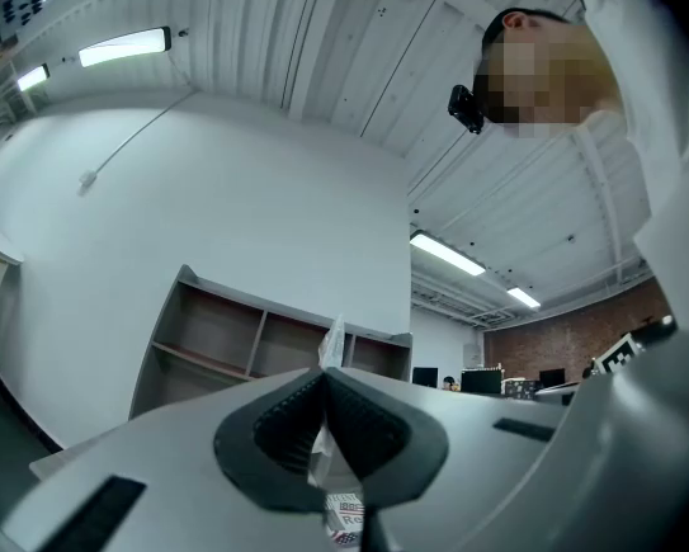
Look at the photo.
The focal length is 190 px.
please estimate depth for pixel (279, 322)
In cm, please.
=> 69.1 cm
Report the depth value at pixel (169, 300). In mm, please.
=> 445 mm
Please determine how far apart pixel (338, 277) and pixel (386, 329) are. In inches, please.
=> 13.0 in
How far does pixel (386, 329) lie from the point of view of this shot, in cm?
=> 87.2 cm
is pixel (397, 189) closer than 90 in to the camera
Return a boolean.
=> True
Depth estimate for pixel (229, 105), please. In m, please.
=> 1.050 m
